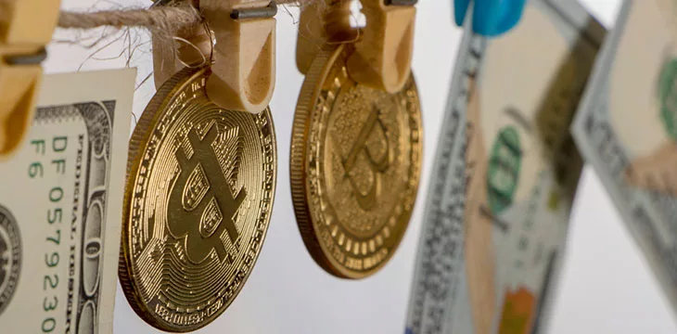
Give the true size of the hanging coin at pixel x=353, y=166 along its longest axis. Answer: roughly 0.039m
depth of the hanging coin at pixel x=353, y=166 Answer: roughly 0.208m
